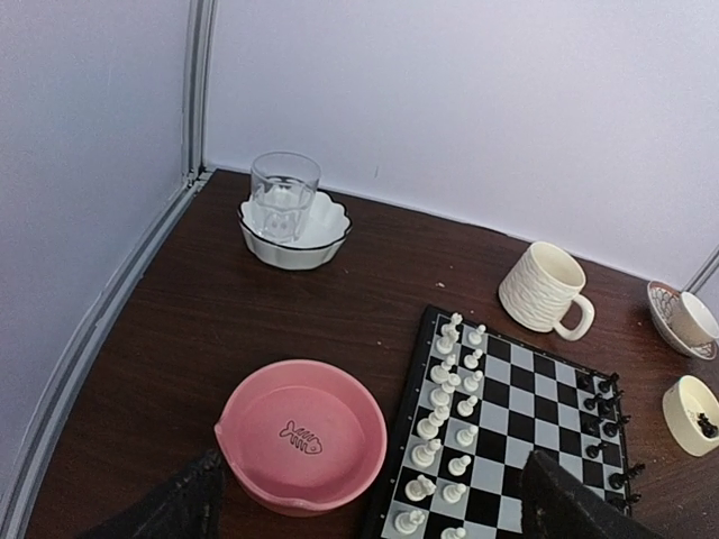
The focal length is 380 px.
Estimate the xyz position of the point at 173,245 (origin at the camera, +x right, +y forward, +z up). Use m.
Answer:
(-0.242, 0.424, 0.043)

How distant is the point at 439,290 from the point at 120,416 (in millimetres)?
392

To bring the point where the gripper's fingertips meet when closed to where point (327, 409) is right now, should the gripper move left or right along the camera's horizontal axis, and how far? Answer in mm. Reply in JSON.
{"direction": "left", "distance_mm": 38}

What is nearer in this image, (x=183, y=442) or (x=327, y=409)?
(x=183, y=442)

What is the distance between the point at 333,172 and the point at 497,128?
0.281 metres

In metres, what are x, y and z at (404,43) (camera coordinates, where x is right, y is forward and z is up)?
(0.051, 0.472, 0.343)

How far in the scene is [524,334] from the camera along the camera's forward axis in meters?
0.468

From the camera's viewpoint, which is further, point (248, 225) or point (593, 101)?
point (593, 101)

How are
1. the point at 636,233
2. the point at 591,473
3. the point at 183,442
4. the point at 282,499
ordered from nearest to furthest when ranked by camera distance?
the point at 282,499 → the point at 183,442 → the point at 591,473 → the point at 636,233

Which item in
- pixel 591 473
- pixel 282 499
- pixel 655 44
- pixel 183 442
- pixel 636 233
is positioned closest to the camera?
pixel 282 499

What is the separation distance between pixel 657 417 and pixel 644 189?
0.443m

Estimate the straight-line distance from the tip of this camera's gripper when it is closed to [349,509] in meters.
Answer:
0.212

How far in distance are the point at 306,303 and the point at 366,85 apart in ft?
1.121

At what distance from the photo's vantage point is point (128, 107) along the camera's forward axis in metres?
0.344

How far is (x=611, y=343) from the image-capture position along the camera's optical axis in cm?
50.4

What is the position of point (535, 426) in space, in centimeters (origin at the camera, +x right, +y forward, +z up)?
(17.0, 34.3, -14.9)

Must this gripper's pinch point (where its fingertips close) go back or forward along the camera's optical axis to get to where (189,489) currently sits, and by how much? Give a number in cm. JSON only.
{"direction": "back", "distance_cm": 2.0}

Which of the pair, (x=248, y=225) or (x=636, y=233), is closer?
(x=248, y=225)

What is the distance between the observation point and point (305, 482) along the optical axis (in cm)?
26.3

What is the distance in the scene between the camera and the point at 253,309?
1.269 ft

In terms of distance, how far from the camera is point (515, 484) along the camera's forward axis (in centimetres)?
29.0

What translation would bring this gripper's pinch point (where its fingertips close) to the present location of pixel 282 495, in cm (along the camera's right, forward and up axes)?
(-6.7, 15.5, -10.9)

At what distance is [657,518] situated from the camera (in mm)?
292

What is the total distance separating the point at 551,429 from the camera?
34.3 cm

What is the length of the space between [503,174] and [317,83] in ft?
1.126

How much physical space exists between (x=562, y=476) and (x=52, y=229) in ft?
1.306

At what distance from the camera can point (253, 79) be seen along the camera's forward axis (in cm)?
50.7
